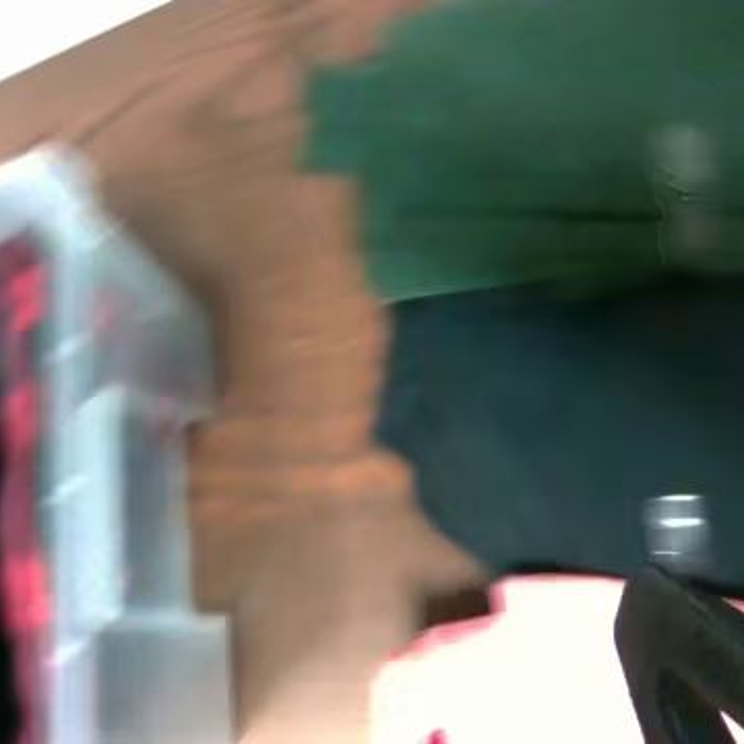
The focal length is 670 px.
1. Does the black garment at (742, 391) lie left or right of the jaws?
Right, I think.
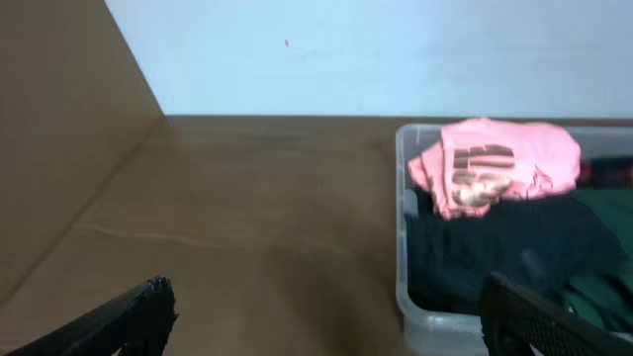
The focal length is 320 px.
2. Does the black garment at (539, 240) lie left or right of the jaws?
Right, I think.
